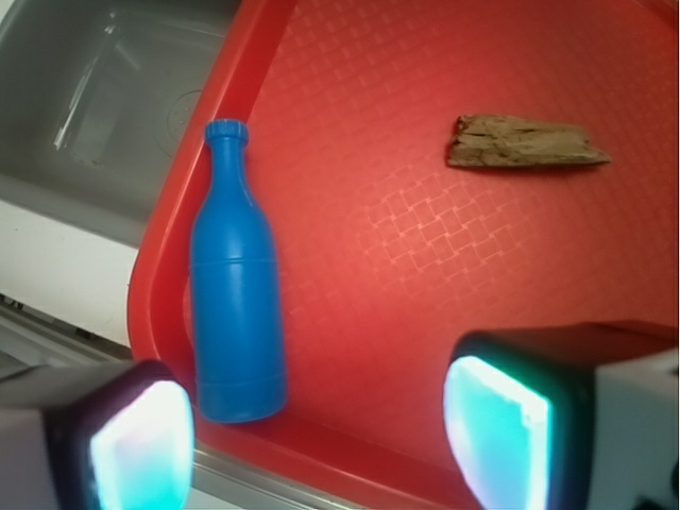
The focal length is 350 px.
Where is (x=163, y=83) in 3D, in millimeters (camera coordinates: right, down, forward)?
(-89, -98, 188)

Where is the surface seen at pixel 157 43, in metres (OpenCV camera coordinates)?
(-0.095, -0.124, 0.191)

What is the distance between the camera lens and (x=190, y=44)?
190 millimetres

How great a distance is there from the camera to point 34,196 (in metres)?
0.18

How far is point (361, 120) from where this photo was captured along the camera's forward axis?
166 mm

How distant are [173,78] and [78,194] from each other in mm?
83

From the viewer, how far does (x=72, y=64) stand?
0.19 meters

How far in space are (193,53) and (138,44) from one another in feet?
0.12

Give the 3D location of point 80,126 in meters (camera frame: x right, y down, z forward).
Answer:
(-0.138, -0.076, 0.189)

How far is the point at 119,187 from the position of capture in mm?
183

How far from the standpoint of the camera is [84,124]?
18.9cm

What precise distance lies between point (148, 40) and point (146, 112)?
1.78 inches

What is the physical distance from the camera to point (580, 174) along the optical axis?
0.16m

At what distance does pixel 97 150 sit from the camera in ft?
0.61

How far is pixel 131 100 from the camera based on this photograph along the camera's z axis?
18.8 centimetres

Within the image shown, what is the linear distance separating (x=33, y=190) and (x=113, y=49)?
0.09 m

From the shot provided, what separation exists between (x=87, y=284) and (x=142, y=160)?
0.231 feet

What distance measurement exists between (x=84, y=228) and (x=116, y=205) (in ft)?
0.07
